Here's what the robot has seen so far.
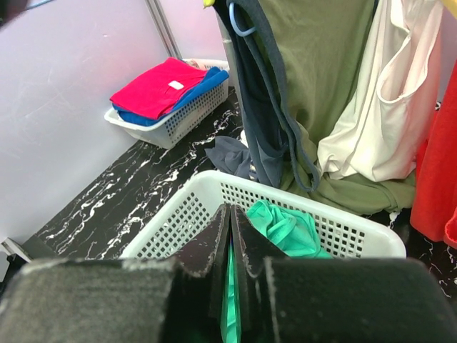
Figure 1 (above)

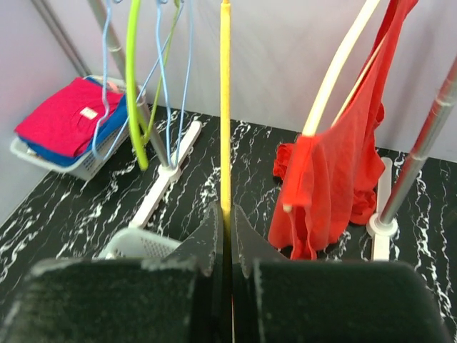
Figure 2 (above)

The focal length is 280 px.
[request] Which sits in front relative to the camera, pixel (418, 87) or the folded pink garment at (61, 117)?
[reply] pixel (418, 87)
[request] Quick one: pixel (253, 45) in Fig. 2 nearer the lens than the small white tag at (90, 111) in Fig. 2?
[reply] yes
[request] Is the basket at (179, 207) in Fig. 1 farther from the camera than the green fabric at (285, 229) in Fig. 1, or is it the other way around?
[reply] the basket
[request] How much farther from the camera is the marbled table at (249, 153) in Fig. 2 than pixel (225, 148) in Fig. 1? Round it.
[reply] 0.14 m
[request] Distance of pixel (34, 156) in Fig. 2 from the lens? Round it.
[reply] ~0.76 m
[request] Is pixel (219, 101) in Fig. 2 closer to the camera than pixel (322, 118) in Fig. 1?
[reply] no
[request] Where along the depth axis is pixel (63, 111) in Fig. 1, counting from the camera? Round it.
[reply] ~0.74 m
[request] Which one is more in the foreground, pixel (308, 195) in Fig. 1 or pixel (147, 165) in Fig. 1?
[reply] pixel (308, 195) in Fig. 1
